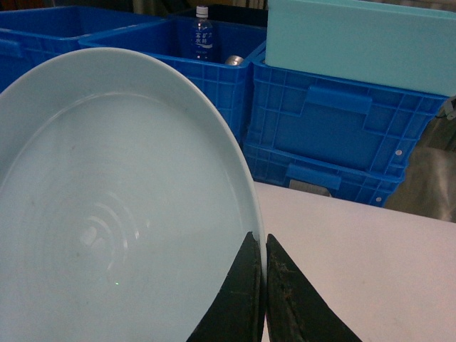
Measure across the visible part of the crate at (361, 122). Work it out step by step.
Real size: about 29.3 cm
Endpoints: (254, 97), (419, 137)
Size in pixels = sqrt((419 - 254)^2 + (137 - 97)^2) = 170 px
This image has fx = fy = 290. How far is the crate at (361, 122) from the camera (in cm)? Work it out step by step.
Distance from the camera = focal length * real size / size in pixels = 290 * 29.3 / 170 = 50.0 cm
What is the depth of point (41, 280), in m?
0.13
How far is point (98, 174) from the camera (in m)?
0.14
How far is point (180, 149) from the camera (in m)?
0.12
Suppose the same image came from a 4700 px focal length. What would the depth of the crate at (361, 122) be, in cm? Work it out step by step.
Distance from the camera = focal length * real size / size in pixels = 4700 * 29.3 / 170 = 810.1 cm
